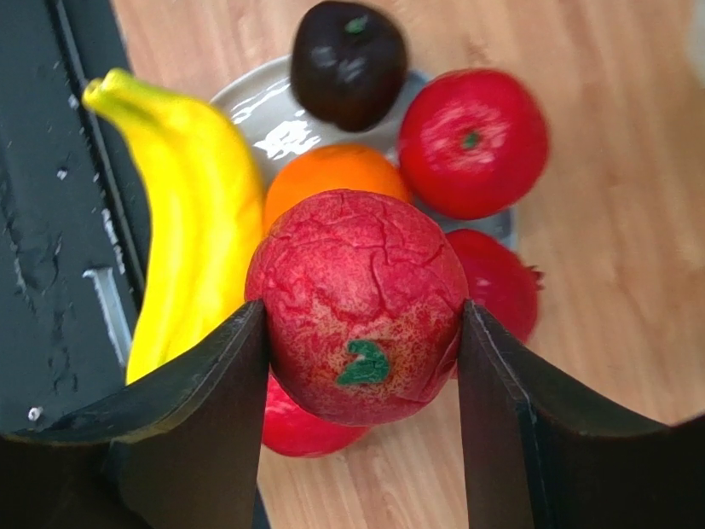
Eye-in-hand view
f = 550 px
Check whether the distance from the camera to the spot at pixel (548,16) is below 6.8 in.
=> no
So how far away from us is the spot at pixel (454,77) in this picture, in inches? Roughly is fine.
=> about 10 in
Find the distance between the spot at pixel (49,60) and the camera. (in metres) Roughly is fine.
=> about 0.34 m
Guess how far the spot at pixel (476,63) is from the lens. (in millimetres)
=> about 327 mm
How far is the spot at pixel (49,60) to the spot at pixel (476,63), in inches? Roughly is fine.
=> about 10 in
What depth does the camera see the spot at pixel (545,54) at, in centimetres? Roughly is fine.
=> about 33 cm
